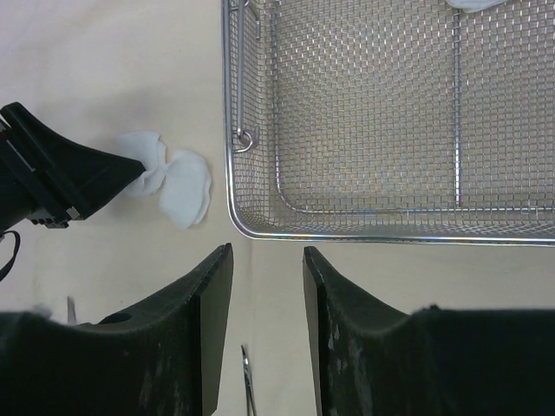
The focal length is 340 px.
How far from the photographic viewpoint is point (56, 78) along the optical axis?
39.3 cm

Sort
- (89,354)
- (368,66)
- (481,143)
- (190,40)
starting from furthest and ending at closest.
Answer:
(190,40)
(368,66)
(481,143)
(89,354)

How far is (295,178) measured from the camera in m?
0.310

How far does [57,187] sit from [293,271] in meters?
0.208

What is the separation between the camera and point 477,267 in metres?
0.266

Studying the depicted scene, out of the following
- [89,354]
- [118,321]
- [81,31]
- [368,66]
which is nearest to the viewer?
[89,354]

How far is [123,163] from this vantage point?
321 millimetres

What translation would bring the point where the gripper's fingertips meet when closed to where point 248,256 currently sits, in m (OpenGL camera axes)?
(-0.025, -0.025, -0.178)

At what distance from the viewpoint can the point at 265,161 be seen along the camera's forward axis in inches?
12.53

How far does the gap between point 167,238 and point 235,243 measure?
7.8 centimetres

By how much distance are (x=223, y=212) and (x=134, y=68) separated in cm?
18.4

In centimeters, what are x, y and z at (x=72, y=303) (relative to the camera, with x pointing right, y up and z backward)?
(-24.9, -11.2, -40.2)

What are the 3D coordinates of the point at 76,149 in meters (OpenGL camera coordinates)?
(-0.173, 0.052, -0.286)

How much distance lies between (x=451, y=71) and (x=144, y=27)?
11.90 inches

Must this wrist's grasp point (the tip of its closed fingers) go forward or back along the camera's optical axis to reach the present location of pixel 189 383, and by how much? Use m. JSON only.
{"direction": "back", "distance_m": 0.068}

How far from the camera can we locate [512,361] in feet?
0.098

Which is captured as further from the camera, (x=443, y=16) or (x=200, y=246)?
(x=200, y=246)

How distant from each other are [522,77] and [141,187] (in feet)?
1.167

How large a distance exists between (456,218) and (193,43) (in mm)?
293

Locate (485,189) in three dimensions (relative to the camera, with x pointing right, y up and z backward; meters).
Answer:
(0.160, 0.017, -0.262)

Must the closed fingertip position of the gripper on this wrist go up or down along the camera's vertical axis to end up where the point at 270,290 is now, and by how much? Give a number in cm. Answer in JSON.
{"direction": "down", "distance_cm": 5.6}

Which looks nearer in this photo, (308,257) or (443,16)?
(308,257)

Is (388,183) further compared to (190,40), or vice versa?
(190,40)

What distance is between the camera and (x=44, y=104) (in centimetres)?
40.1

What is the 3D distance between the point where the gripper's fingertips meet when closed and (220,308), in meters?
0.035

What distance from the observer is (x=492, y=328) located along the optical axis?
32 millimetres

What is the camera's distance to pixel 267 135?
0.316 meters
